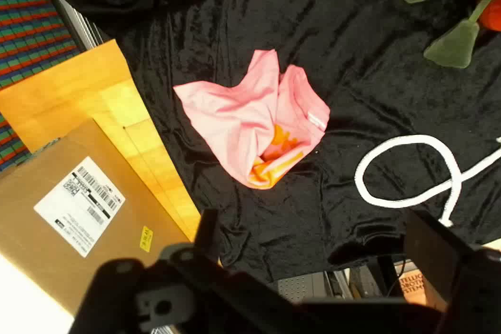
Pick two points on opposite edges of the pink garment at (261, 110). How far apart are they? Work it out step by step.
Actual span ≈ 20.3 cm
Edges: (209, 145), (307, 81)
Span in pixels = sqrt((307 - 209)^2 + (145 - 81)^2) = 117 px
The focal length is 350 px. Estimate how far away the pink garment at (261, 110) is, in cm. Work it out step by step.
Depth = focal length * actual span / span in pixels = 350 * 20.3 / 117 = 60.7 cm
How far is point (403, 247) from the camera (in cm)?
70.5
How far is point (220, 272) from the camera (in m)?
0.10
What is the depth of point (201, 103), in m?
0.59
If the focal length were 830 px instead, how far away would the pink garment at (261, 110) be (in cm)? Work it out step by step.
Depth = focal length * actual span / span in pixels = 830 * 20.3 / 117 = 144.0 cm
